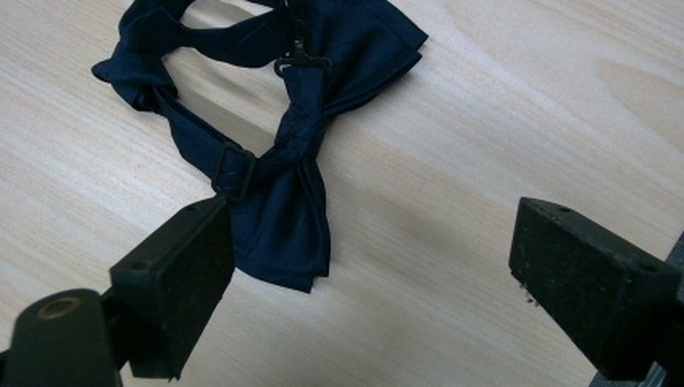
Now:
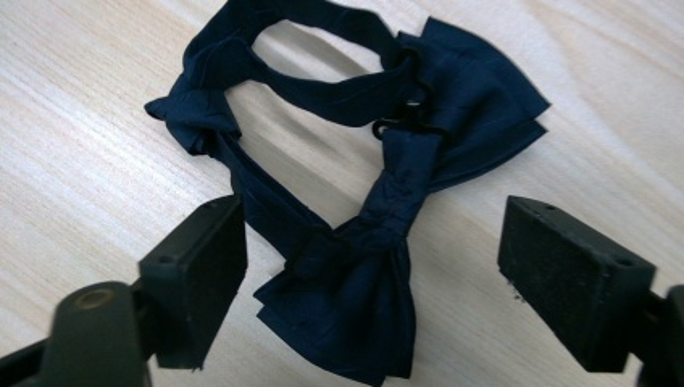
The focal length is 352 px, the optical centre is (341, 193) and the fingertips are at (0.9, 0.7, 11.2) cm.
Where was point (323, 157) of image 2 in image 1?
[247, 103]
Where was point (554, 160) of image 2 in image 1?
[441, 84]
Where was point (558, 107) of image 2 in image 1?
[440, 39]
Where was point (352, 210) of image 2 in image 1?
[271, 142]
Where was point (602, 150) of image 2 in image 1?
[481, 71]
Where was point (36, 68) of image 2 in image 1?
[10, 57]
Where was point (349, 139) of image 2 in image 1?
[268, 87]
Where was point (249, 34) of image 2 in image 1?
[176, 8]
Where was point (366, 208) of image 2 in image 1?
[278, 136]
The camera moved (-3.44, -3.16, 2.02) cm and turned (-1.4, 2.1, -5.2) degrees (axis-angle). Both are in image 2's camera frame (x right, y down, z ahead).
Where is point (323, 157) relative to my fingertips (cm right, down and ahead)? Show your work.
Same point in image 1: (247, 103)
Lens distortion: small
Without the rotation = (247, 103) rotated by (1.4, -2.1, 5.2) degrees = (241, 84)
Disparity in x = 241 − 323 = -82 px
Pixels from centre = 241 − 341 = -100 px
Depth = (focal length × move right − pixels from centre × move ahead) / disparity = (352 × (-3.44) − (-100) × 2.02) / (-82) = (-1210.88 − (-202)) / (-82) = -1008.88 / (-82) = 12.3 cm
Right of the camera = (x − centre x) × depth / focal length = (323 − 341) × 12.3 / 352 = -0.6 cm
Down from the camera = (y − centre y) × depth / focal length = (157 − 193) × 12.3 / 352 = -1.3 cm
From the fingertips = (right, down, depth) − fingertips = (-0.6, -1.3, 12.3) − (0.9, 0.7, 11.2) = (-1.5, -2.0, 1.1) cm
Between the fingers? no
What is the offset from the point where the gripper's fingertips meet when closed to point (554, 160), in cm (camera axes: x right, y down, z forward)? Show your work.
Same point in image 1: (441, 84)
Lens distortion: small
Without the rotation = (441, 84) rotated by (1.4, -2.1, 5.2) degrees = (438, 85)
Disparity in x = 438 − 554 = -116 px
Pixels from centre = 438 − 341 = 97 px
Depth = (focal length × move right − pixels from centre × move ahead) / disparity = (352 × (-3.44) − 97 × 2.02) / (-116) = (-1210.88 − 195.94) / (-116) = -1406.82 / (-116) = 12.1 cm
Right of the camera = (x − centre x) × depth / focal length = (554 − 341) × 12.1 / 352 = 7.3 cm
Down from the camera = (y − centre y) × depth / focal length = (160 − 193) × 12.1 / 352 = -1.1 cm
From the fingertips = (right, down, depth) − fingertips = (7.3, -1.1, 12.1) − (0.9, 0.7, 11.2) = (6.4, -1.8, 0.9) cm
Between the fingers? no
